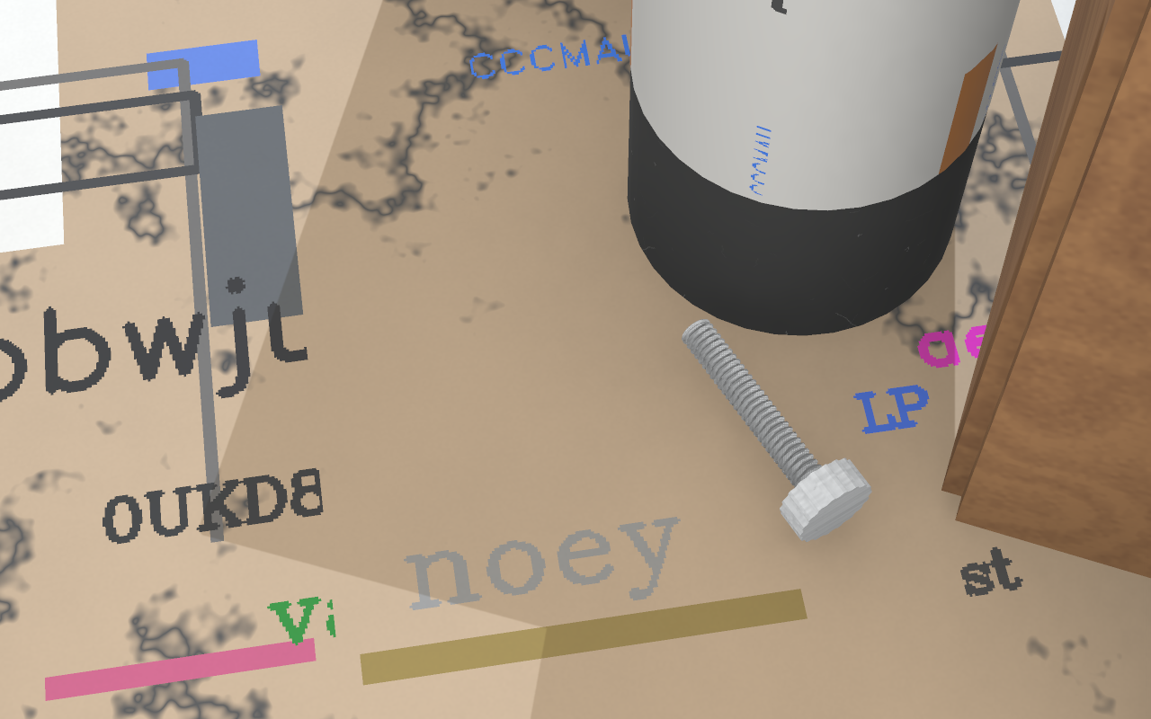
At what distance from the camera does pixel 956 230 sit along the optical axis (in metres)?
0.357

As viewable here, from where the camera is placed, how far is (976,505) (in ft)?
1.056

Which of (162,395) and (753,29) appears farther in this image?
(162,395)

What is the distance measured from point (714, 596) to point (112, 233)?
0.422 ft

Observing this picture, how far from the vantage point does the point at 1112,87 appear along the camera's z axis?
232mm

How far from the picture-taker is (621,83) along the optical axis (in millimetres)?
374

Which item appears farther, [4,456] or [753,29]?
[4,456]

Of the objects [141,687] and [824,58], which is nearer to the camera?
[824,58]

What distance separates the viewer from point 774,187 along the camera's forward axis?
1.009 feet

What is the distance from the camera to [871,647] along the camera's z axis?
318 mm

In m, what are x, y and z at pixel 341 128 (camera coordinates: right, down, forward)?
(-0.044, -0.043, 0.369)

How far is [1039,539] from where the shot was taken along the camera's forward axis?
325 millimetres

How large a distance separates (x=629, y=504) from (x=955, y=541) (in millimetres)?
55

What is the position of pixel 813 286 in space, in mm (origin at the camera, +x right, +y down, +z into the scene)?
(40, -12, 332)

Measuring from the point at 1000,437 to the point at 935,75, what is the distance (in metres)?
0.057

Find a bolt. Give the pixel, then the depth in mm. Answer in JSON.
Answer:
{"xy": [811, 482], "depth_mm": 317}

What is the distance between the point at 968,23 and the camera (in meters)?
0.279

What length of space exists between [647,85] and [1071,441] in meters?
0.086
